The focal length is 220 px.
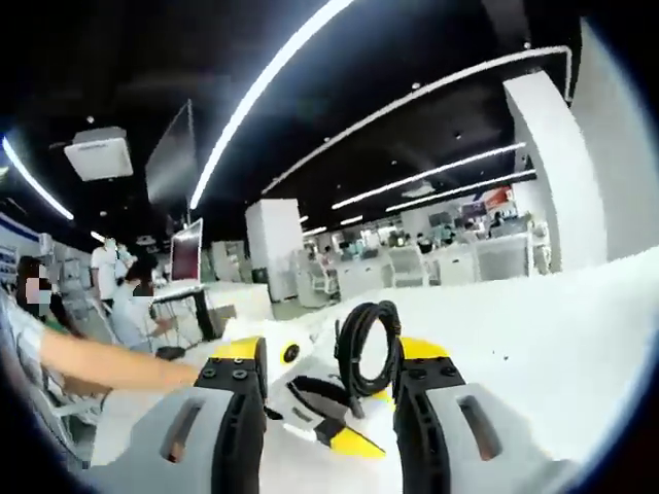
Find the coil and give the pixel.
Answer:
(369, 344)

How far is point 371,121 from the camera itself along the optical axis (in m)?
2.879

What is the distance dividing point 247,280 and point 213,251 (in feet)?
4.038

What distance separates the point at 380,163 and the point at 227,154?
2.985 meters

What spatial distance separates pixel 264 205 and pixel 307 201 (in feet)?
4.011

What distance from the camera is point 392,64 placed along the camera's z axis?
1710mm

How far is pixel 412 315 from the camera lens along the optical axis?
0.605m

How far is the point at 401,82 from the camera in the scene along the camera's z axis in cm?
200.9

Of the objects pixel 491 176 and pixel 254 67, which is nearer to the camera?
pixel 254 67

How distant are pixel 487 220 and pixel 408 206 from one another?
2.092 metres

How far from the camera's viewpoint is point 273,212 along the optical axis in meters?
4.941

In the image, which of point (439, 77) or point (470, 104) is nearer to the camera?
point (439, 77)

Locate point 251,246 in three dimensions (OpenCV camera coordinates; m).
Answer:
(-1.855, 0.013, 5.075)

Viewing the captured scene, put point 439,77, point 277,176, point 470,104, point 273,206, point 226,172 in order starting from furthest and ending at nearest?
point 273,206, point 277,176, point 226,172, point 470,104, point 439,77

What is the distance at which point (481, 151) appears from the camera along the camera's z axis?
3.620m

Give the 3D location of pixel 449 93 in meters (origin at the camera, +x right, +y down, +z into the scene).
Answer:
(1.665, -2.101, 2.092)

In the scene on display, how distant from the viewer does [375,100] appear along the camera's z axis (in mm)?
2358

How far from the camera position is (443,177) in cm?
472.9
